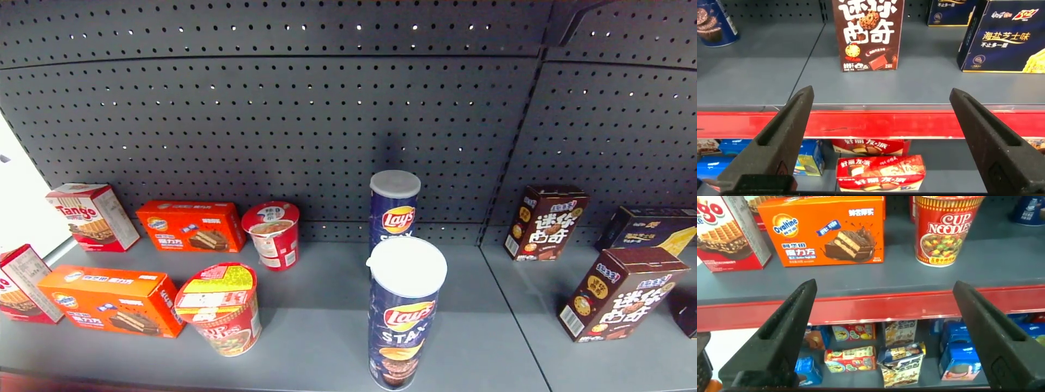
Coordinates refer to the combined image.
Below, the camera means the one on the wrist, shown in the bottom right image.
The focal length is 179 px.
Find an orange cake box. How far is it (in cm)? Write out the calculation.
Position in the image: (824, 231)
Edge pixels: (768, 232), (883, 228)
Span in the image = √((883 - 768)² + (232 - 228)²) = 115 px
True span ≈ 16.2 cm
Distance = focal length · true span / span in the image = 179 · 16.2 / 115 = 25.2 cm
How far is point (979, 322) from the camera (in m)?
0.095
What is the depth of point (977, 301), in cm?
10.1
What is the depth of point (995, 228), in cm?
35.9
